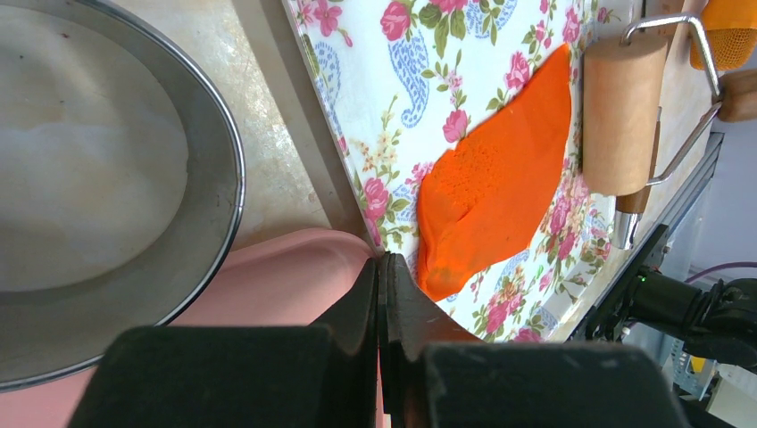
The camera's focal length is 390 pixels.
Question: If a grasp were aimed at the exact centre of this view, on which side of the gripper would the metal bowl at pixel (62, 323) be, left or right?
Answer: Left.

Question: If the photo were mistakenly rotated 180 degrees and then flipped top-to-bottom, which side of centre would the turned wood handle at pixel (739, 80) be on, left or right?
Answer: Left.

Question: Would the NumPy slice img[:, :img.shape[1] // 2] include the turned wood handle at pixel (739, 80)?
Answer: No.

